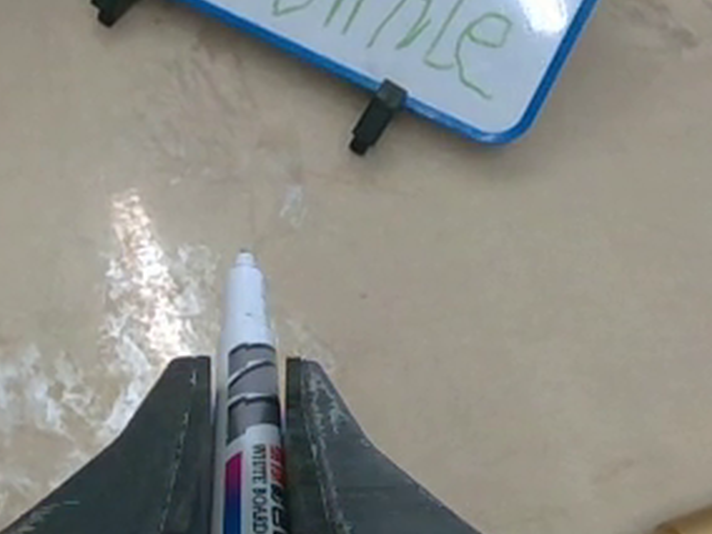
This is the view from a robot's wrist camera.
Q: Out of the spot at pixel (520, 450) and the marker located at (249, 452), which one is the farther away?
A: The spot at pixel (520, 450)
Q: 1000 millimeters: is the spot at pixel (3, 104) farther than that from the camera?
A: No
Q: Give me the depth of the spot at pixel (21, 206). Roughly is fine.
A: 451 millimeters
Q: Less than 1100 millimeters from the camera: is that where the spot at pixel (512, 274) is?
A: Yes
Q: Of the spot at pixel (31, 347) and the spot at pixel (445, 111), which one is farther from the camera?
A: The spot at pixel (445, 111)
